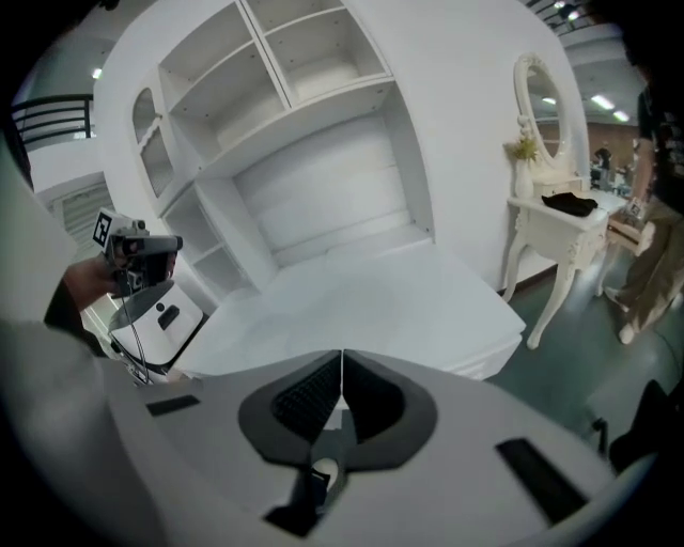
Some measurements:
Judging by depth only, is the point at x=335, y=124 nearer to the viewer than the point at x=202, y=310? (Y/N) Y
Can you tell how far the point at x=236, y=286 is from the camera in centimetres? 79.4
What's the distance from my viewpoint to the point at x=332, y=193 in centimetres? 64.4
